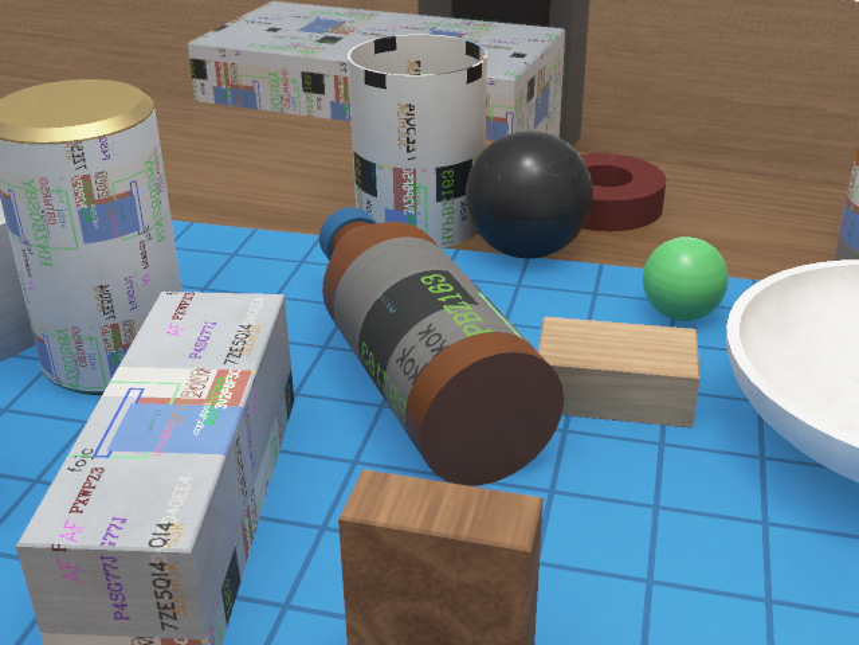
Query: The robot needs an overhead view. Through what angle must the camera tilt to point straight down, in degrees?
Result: 59°
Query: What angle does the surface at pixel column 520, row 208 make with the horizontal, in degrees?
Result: 78°
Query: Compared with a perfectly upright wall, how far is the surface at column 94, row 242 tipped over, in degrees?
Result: 0°
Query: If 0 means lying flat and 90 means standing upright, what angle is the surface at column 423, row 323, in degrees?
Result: 27°
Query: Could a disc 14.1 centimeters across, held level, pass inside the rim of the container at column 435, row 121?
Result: no
